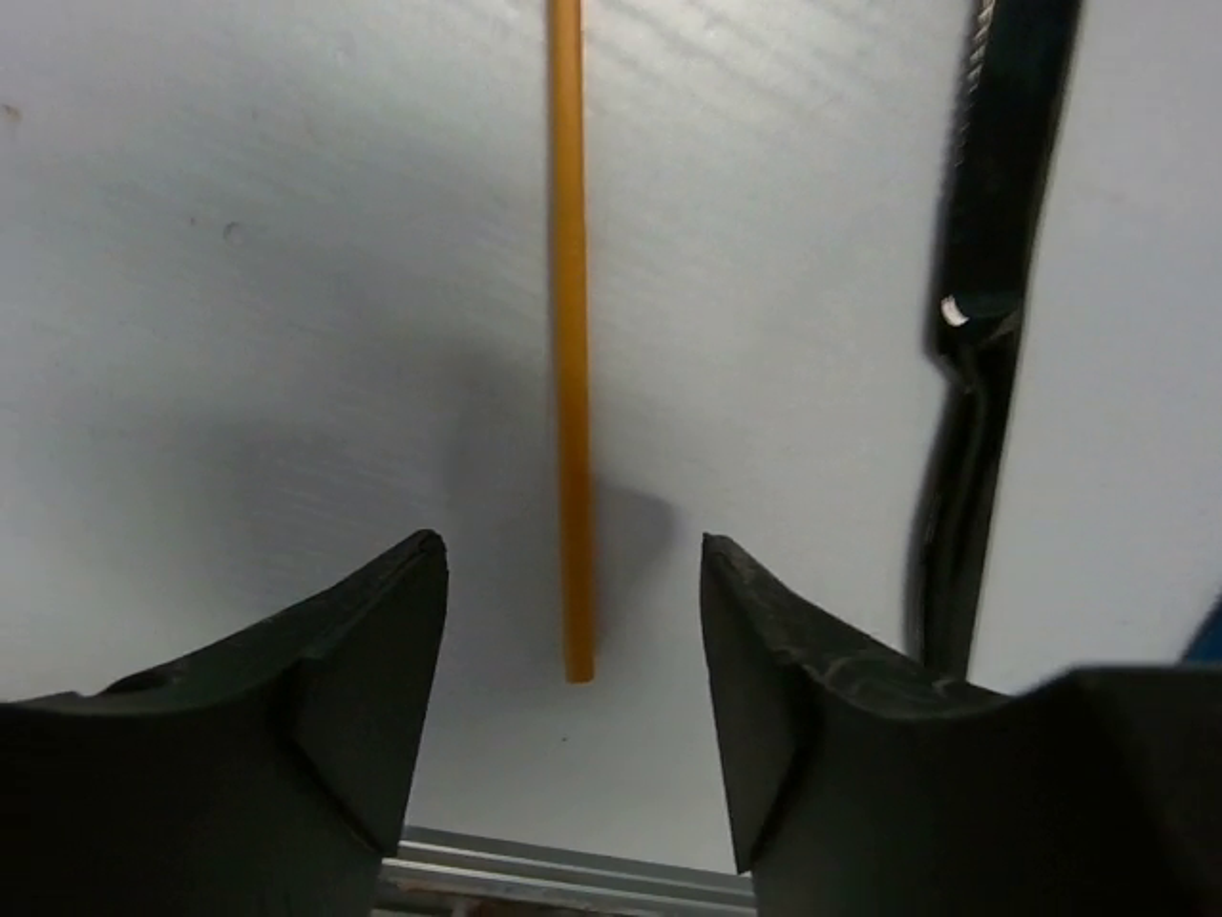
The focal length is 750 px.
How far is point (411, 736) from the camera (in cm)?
12.4
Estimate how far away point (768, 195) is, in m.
0.137
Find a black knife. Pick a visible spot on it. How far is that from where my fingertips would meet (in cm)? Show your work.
Where the fingertips would meet: pixel (569, 550), depth ≈ 14.9 cm
Black knife: pixel (1020, 42), depth ≈ 12.9 cm
Ahead = object depth - fingertip depth = 12.9 - 14.9 = -2.0 cm
Right of the fingertips ≈ 7.9 cm
Down from the fingertips ≈ -9.0 cm
Total distance = sqrt(ahead^2 + right^2 + down^2) = sqrt((-2.0)^2 + 7.9^2 + (-9.0)^2) = 12.1 cm
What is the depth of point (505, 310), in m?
0.139
